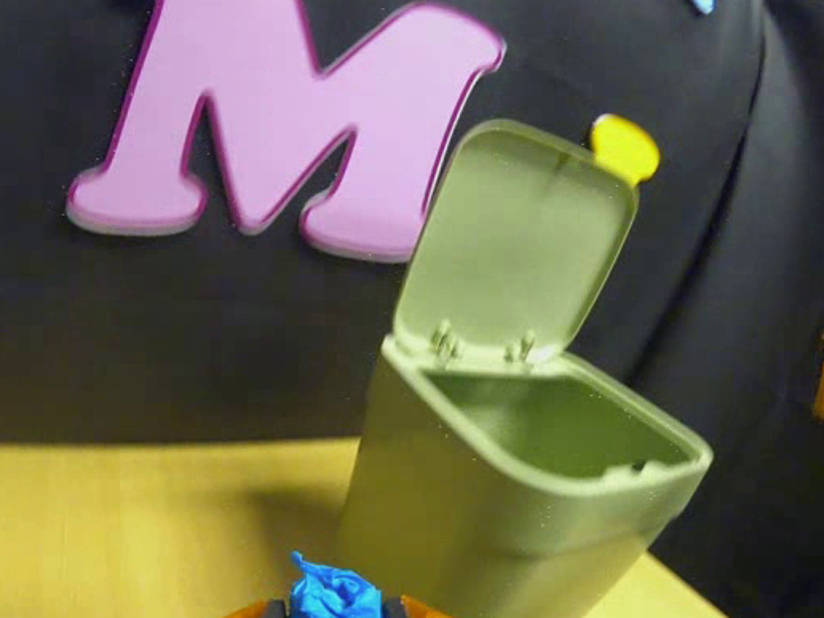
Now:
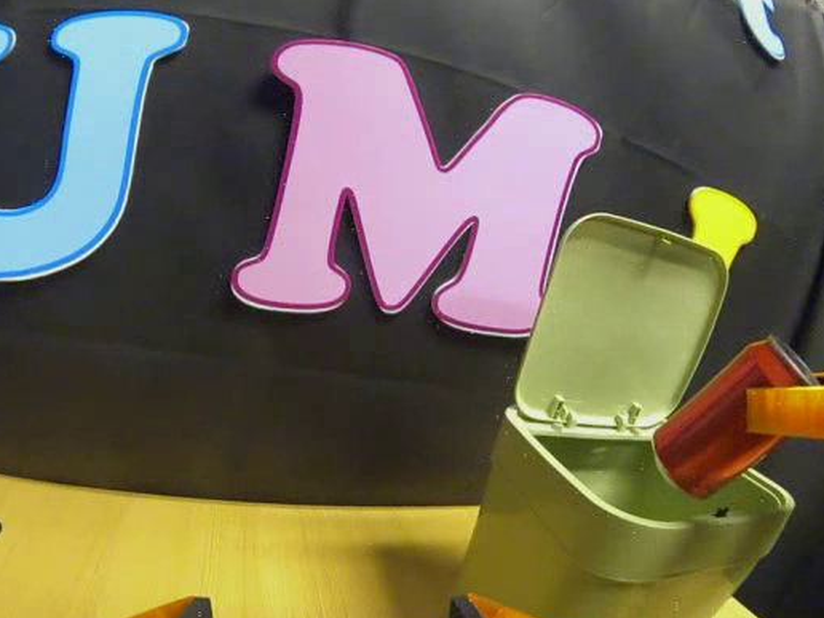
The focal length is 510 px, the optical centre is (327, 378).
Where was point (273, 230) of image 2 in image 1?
[118, 139]
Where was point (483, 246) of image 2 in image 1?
[360, 158]
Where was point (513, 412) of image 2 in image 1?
[392, 345]
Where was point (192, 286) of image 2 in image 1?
[26, 209]
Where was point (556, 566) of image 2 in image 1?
[453, 530]
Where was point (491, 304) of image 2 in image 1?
[367, 221]
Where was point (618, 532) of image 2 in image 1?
[526, 500]
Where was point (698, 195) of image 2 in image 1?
[602, 124]
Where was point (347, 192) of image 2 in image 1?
[206, 96]
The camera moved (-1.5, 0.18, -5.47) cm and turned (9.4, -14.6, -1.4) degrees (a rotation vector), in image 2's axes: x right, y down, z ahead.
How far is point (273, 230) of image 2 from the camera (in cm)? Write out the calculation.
In image 1: (118, 139)
Lens distortion: too large to triangulate
Depth by eye ≈ 44.3 cm
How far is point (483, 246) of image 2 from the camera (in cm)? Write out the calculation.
In image 1: (360, 158)
Lens distortion: too large to triangulate
Depth by eye ≈ 48.3 cm
